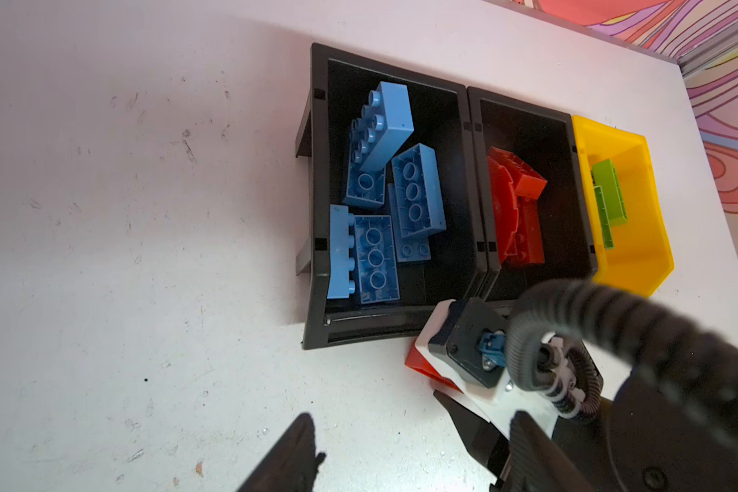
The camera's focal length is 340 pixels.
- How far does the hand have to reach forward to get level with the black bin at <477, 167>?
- 190 millimetres
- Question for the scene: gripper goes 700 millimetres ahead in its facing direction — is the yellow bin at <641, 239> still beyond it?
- No
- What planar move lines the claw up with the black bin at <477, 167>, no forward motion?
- Right by 50 millimetres, then up by 22 millimetres
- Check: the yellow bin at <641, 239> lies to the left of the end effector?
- No
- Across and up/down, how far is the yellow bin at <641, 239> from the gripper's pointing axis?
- Right by 257 millimetres, then down by 77 millimetres
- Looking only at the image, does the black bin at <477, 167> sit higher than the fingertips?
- Yes
